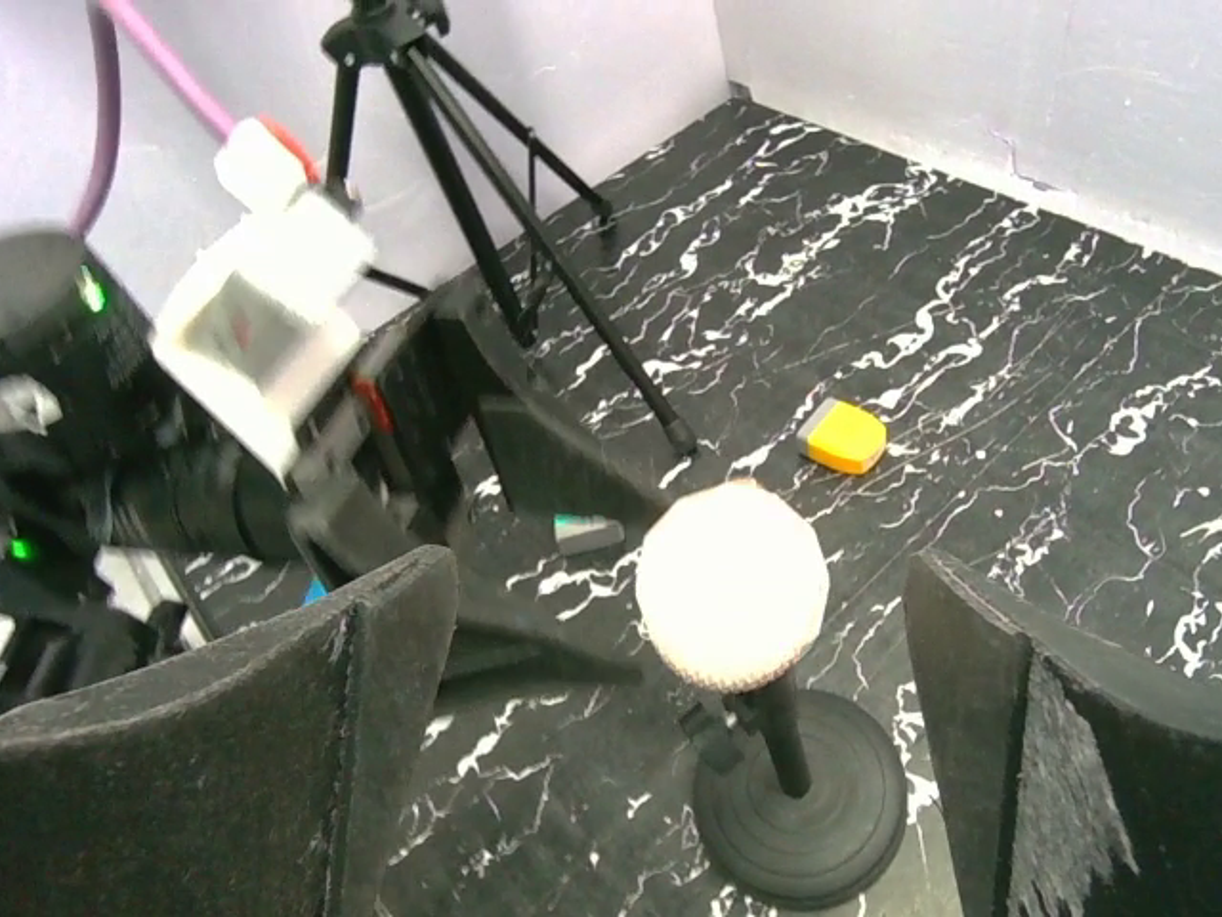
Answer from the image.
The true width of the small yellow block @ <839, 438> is 2.2 inches.
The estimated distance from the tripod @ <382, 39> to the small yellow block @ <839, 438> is 14.5 inches.
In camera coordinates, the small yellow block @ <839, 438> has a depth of 22.1 inches.
